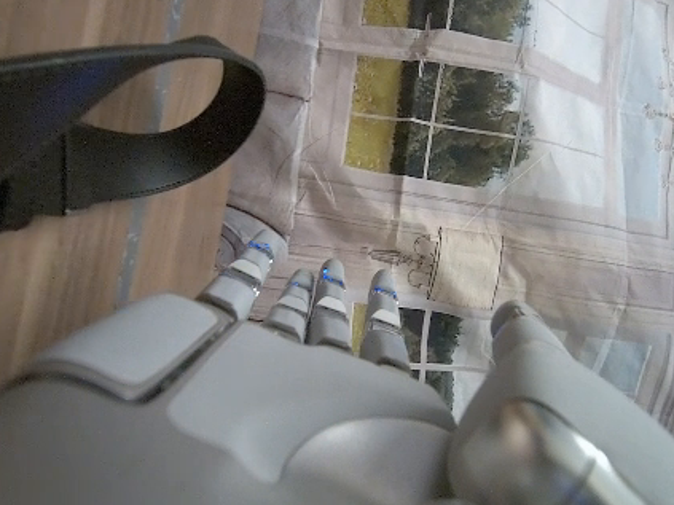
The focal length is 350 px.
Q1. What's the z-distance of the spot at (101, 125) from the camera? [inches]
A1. 7.4 inches

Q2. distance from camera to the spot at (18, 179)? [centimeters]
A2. 12.2 centimeters

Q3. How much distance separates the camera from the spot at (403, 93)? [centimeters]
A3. 52.7 centimeters

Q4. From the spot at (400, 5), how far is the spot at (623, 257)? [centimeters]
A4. 49.9 centimeters

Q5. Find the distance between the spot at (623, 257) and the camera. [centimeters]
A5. 54.8 centimeters

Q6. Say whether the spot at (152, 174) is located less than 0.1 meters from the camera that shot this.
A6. Nope

